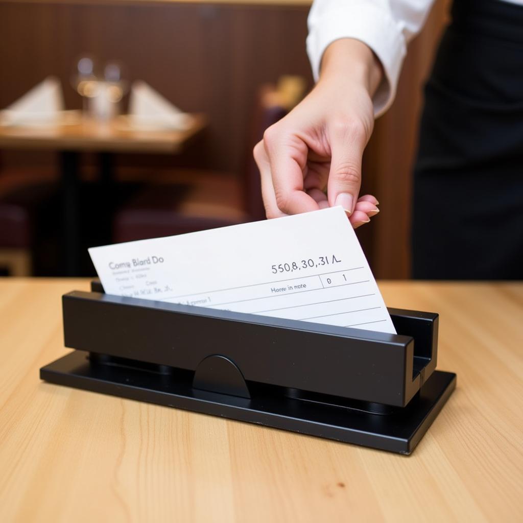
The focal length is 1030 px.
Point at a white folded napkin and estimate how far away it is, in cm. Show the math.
Location: (155, 110)
Edge pixels: (130, 97), (189, 127)
Span in the image = √((189 − 130)² + (127 − 97)²) = 66 px
Actual span ≈ 15.5 cm
Distance = focal length × actual span / span in the image = 1030 × 15.5 / 66 = 241.9 cm
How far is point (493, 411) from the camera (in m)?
0.719
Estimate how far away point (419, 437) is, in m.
0.666
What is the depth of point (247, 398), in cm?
70.7
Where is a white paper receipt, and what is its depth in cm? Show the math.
Location: (256, 269)
Edge pixels: (93, 261), (373, 278)
Span in the image = √((373 − 93)² + (278 − 261)²) = 281 px
Actual span ≈ 18.9 cm
Distance = focal length × actual span / span in the image = 1030 × 18.9 / 281 = 69.3 cm
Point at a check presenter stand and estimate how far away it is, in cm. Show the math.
Location: (260, 368)
Edge pixels: (65, 340), (448, 393)
Span in the image = √((448 − 65)² + (393 − 340)²) = 387 px
Actual span ≈ 26.5 cm
Distance = focal length × actual span / span in the image = 1030 × 26.5 / 387 = 70.5 cm
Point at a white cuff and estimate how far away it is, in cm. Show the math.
Location: (366, 33)
Edge pixels: (325, 15), (399, 73)
Span in the image = √((399 − 325)² + (73 − 15)²) = 94 px
Actual span ≈ 8.1 cm
Distance = focal length × actual span / span in the image = 1030 × 8.1 / 94 = 88.8 cm
